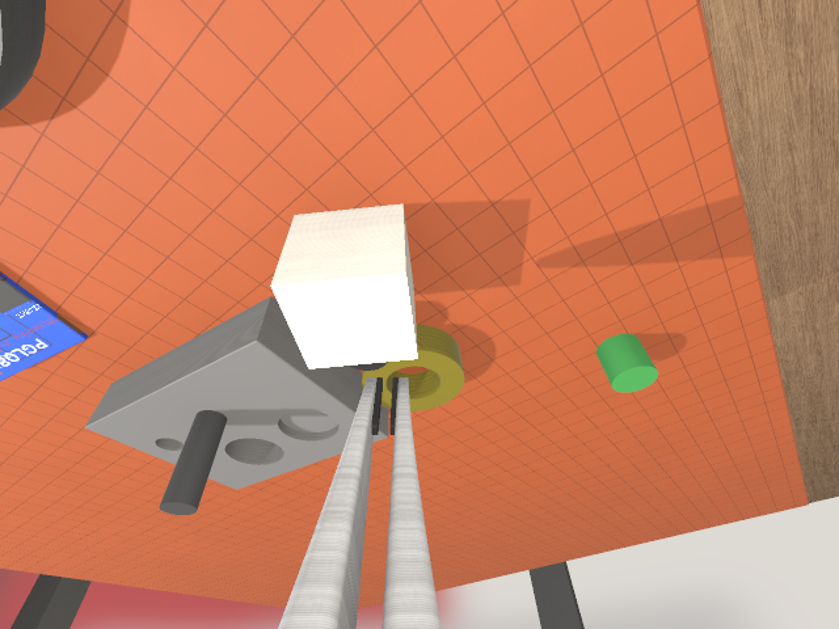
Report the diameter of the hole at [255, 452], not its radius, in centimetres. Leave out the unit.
3.6
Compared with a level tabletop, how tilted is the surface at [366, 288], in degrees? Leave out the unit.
0
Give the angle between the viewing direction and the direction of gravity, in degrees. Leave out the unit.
44
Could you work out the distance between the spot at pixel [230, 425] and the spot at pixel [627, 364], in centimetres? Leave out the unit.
23.0
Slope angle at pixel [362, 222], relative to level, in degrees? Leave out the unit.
90
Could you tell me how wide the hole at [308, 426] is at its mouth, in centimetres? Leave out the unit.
3.5
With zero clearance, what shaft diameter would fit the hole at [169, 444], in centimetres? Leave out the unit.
1.6
